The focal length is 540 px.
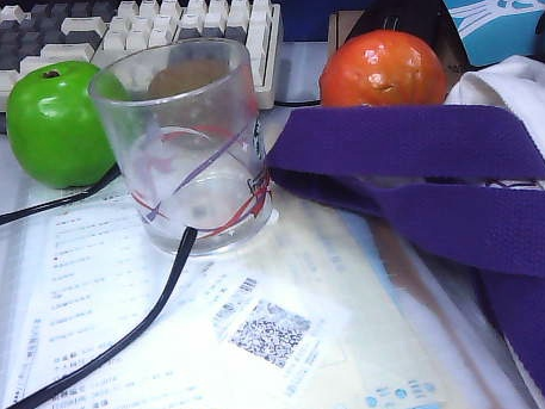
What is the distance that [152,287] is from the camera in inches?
10.67

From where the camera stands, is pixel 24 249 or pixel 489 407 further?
pixel 24 249

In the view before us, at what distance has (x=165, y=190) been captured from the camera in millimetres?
258

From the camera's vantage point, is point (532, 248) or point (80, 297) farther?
point (80, 297)

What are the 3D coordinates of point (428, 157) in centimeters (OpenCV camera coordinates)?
(7.0, -2.1, 24.5)

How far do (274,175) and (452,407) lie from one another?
16.2cm

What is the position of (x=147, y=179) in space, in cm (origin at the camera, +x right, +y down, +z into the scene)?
(-6.0, -1.2, 25.7)

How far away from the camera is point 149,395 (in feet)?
0.734

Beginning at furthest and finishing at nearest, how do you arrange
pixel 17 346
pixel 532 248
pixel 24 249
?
pixel 24 249, pixel 17 346, pixel 532 248

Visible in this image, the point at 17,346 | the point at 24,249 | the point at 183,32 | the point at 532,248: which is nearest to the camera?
the point at 532,248

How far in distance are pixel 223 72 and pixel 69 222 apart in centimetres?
13.2

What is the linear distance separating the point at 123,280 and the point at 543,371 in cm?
19.2

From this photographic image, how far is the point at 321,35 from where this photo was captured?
21.36 inches

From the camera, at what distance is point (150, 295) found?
0.877 feet

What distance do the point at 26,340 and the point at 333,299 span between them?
146mm

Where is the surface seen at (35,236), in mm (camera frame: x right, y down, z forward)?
(-140, 19, 316)

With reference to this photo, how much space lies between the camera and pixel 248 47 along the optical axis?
1.382ft

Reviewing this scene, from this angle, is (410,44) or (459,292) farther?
(410,44)

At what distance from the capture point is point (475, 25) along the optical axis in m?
0.402

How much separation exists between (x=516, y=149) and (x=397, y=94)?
0.101 metres

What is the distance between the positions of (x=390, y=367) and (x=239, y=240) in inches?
3.89

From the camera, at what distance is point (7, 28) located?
46.7 centimetres

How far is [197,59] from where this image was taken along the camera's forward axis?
28.5 centimetres
